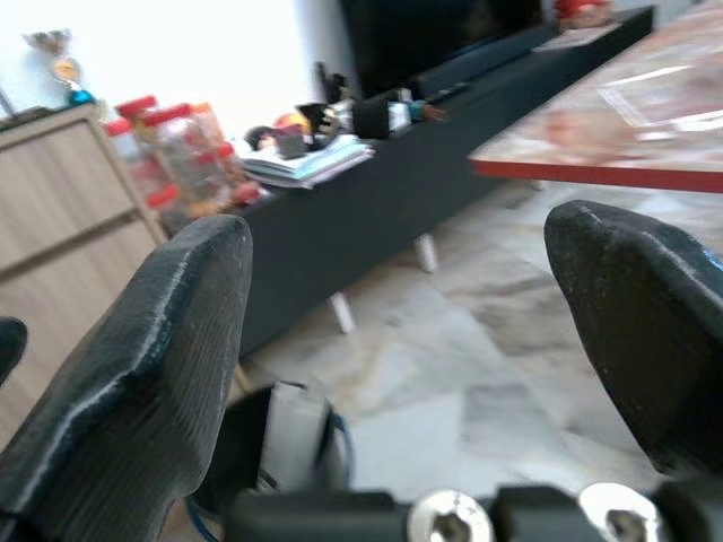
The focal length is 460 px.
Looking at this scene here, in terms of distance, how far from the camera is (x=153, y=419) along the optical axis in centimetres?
6.0

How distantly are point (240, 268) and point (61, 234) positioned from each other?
0.775m

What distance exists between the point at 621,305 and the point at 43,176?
813 millimetres

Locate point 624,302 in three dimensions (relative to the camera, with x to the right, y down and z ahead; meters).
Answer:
(0.042, 0.006, 0.072)

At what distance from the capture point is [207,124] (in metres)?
1.088

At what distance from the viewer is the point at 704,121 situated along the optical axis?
0.393 m

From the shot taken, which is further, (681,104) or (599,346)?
(681,104)

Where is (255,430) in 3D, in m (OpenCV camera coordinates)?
(-0.213, 0.344, 0.954)

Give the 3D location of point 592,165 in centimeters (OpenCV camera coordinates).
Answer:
(20.8, -8.9, 40.7)

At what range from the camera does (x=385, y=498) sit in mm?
52

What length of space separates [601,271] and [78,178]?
80.8cm

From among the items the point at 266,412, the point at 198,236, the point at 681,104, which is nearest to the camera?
the point at 198,236

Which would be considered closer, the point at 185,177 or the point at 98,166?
the point at 98,166

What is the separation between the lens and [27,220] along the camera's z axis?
69.0 centimetres

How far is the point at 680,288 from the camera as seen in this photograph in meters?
0.061

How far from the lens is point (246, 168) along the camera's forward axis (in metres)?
1.224

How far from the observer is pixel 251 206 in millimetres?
1076

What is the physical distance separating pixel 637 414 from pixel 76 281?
0.843 m

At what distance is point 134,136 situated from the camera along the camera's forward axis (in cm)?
102.4

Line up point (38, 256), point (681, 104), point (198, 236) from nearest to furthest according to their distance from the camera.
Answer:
1. point (198, 236)
2. point (681, 104)
3. point (38, 256)

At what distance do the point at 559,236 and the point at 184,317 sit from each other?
73 mm

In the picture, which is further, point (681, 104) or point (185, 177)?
point (185, 177)
